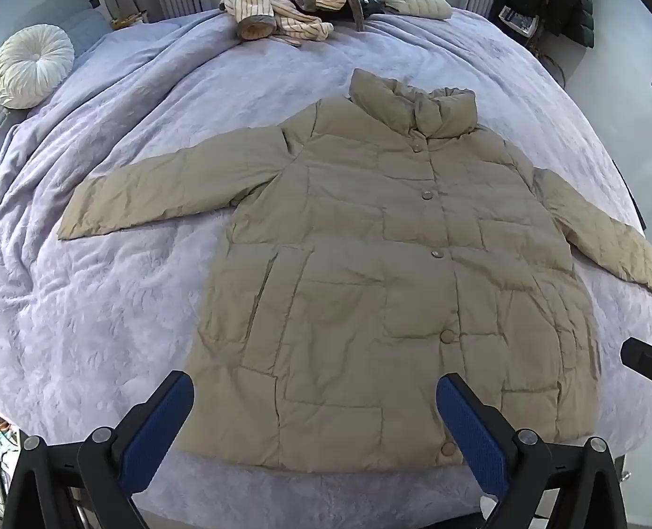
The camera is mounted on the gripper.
In this image, the depth of the surface at <385, 78> is roughly 0.458 metres.
Looking at the surface at <294, 243> and the surface at <363, 362>, the one further back is the surface at <294, 243>.
The segment joining the surface at <235, 142> and the surface at <385, 78> has a length of 0.299 metres.
The distance from the camera to the surface at <90, 370> is 0.286 metres.
Measured from the camera, the farther of the surface at <520, 416> and the surface at <235, 142> is the surface at <235, 142>.
The surface at <296, 93> lies at roughly 0.525 metres from the camera.
